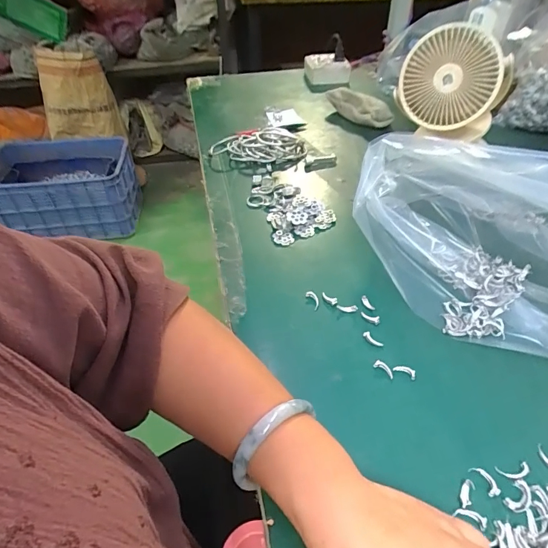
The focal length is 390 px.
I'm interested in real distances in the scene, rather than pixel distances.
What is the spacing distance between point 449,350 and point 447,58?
438 mm

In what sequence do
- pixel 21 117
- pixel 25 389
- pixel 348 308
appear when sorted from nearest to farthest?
pixel 25 389, pixel 348 308, pixel 21 117

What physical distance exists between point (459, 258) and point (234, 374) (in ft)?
1.018

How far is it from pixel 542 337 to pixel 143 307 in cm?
35.7

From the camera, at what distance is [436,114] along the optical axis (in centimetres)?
59.0

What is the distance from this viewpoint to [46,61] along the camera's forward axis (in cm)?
131.5

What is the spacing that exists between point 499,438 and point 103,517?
0.290 metres

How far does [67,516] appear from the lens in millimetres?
157

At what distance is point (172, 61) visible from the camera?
1552 mm

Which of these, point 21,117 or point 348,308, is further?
point 21,117

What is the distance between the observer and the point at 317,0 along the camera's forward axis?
1.253 meters

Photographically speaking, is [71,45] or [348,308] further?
[71,45]

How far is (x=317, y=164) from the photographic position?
24.31 inches

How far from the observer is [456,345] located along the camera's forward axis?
378 mm

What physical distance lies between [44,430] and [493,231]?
519mm

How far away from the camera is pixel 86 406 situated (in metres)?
0.215

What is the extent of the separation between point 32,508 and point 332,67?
0.943 metres

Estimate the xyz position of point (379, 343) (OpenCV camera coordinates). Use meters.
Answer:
(0.102, 0.067, 0.378)

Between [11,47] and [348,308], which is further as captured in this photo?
[11,47]

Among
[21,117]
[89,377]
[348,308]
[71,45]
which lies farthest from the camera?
[21,117]

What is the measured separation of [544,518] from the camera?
27.1cm

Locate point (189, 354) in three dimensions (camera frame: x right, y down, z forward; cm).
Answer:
(-5.7, 5.4, 26.5)

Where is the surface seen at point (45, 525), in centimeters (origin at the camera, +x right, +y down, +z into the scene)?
(-8.7, 9.5, 14.9)
